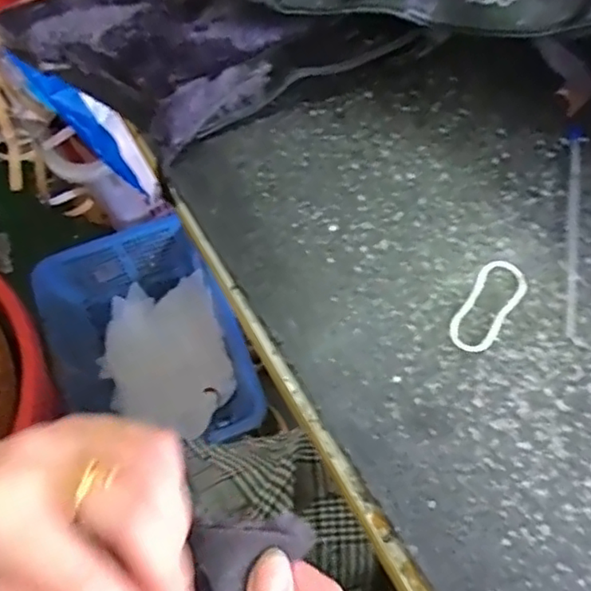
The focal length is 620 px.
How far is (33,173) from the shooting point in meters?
1.235

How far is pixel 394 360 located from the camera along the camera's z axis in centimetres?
29.2

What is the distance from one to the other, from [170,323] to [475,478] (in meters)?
0.921

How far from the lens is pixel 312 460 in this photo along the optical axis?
1.458ft

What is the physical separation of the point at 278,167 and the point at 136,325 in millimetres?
889

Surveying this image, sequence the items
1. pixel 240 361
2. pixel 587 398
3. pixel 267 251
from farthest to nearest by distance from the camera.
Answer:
pixel 240 361, pixel 267 251, pixel 587 398

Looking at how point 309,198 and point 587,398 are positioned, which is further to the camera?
point 309,198

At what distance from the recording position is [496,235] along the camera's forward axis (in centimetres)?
31.3

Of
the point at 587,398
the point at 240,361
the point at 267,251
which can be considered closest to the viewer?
the point at 587,398

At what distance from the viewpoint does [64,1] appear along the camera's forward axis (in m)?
0.360

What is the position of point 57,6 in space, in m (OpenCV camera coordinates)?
(-0.137, -0.167, 0.360)

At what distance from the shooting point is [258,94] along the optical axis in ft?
1.126

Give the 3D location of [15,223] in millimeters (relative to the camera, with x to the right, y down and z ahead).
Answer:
(-572, -147, 1276)

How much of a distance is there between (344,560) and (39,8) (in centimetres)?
38.8

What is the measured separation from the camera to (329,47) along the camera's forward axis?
1.116 feet

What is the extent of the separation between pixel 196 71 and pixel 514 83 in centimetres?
17.6

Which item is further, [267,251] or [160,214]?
[160,214]

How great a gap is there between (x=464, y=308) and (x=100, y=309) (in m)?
1.034

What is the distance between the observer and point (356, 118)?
13.53 inches

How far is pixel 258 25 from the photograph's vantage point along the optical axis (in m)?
0.342

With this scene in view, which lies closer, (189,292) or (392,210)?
(392,210)

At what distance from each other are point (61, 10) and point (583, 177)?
0.304 metres

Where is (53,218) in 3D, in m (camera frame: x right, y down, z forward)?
(-0.498, -0.157, 1.282)
